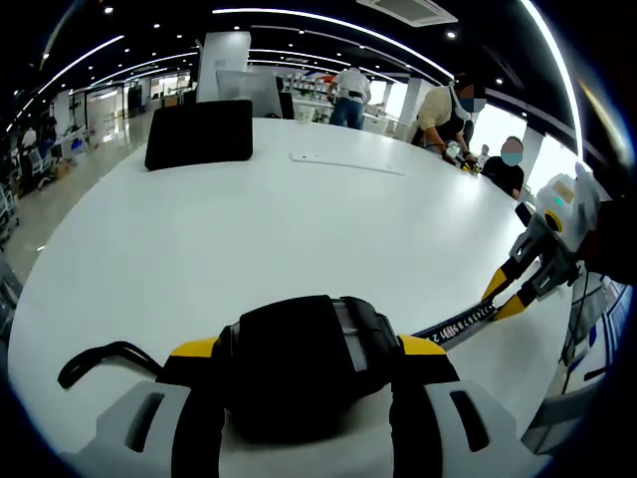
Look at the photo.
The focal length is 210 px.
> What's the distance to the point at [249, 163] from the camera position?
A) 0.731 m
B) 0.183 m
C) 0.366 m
C)
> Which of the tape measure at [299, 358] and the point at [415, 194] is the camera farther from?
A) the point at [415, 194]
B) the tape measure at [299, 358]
A)
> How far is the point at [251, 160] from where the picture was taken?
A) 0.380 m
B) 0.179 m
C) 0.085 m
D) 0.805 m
A)
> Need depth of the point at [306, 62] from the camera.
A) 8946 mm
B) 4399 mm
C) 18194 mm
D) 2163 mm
B)
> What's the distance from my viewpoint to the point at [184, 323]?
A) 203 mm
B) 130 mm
B)
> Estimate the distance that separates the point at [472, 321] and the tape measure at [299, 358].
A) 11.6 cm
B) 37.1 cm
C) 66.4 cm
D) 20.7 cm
D)
